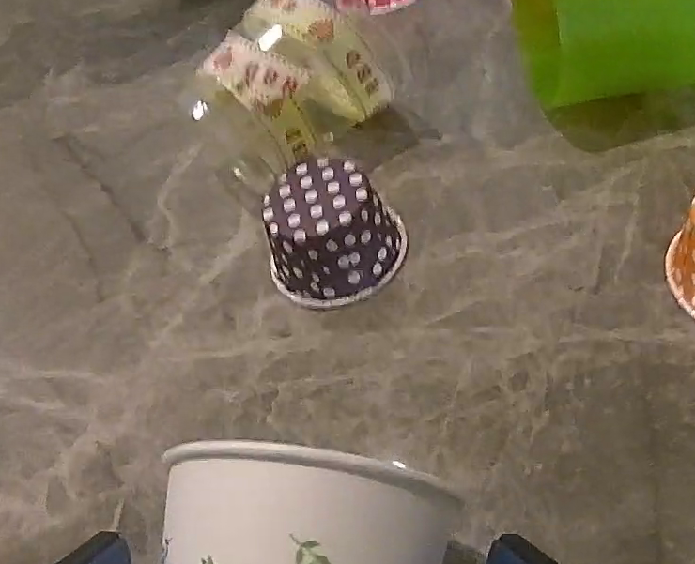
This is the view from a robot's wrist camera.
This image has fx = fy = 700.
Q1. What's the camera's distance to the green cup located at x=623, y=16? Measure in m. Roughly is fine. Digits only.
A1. 0.21

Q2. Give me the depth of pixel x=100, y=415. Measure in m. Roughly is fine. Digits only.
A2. 0.23

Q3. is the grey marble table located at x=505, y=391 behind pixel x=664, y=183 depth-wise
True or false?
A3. false

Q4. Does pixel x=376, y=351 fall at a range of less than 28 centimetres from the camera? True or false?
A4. true

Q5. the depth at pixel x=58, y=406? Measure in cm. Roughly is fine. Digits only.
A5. 24

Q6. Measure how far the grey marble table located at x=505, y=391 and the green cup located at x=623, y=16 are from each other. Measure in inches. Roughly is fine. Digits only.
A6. 5

